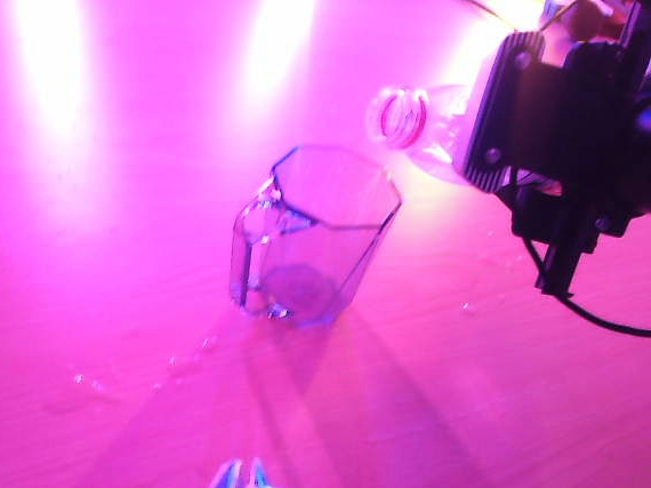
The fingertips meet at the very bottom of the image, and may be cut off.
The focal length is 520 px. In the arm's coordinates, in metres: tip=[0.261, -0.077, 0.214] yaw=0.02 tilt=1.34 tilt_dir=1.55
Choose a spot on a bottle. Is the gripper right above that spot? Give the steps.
Bottle: at (416, 120)
Where the gripper would land: below the image
Offset right in the image ~ 0.084 m
Offset up in the image ~ 0.241 m
Image right, in the arm's axes = (cos(yaw), sin(yaw)) = (cos(0.02), sin(0.02)) = (1.000, 0.020)
Image up, in the arm's axes = (-sin(yaw), cos(yaw)) = (-0.020, 1.000)
Move = offset right * image right + offset up * image up = 0.084 * (1.000, 0.020) + 0.241 * (-0.020, 1.000) = (0.079, 0.243) m
Target = tip + move = (0.261, -0.077) + (0.079, 0.243) = (0.340, 0.166) m
Length of the move = sqrt(0.079**2 + 0.243**2) = 0.256 m
Lined up (within 0.02 m)? 0.256 >= 0.02, so no
